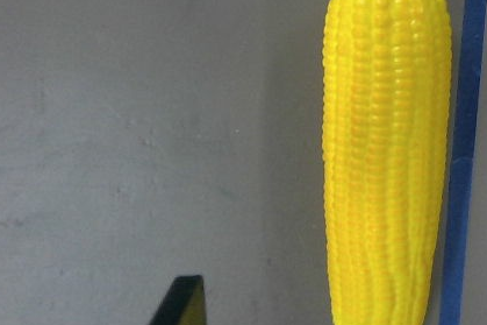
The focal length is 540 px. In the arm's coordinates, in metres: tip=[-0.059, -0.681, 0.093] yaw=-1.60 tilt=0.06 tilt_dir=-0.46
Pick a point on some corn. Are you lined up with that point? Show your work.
Corn: pixel (386, 34)
Spot straight below the gripper: (355, 237)
Error right in the image ~ 0.013 m
Error up in the image ~ 0.076 m
Image right, in the arm's axes = (cos(yaw), sin(yaw)) = (cos(-1.60), sin(-1.60)) = (-0.029, -1.000)
Image up, in the arm's axes = (-sin(yaw), cos(yaw)) = (1.000, -0.029)
Move = error right * image right + error up * image up = 0.013 * (-0.029, -1.000) + 0.076 * (1.000, -0.029) = (0.076, -0.015) m
Goal = tip + move = (-0.059, -0.681) + (0.076, -0.015) = (0.017, -0.696) m
Distance to move = sqrt(0.076**2 + (-0.015)**2) = 0.077 m
Lined up (within 0.02 m)? 0.077 >= 0.02, so no
